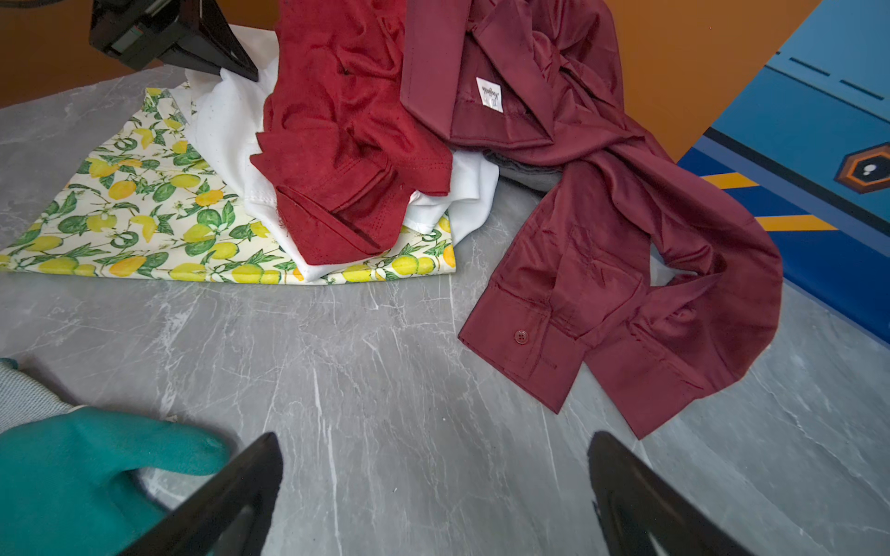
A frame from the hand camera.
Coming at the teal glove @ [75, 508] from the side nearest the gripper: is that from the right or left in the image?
right

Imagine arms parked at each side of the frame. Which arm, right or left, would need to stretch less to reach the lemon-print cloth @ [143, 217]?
left

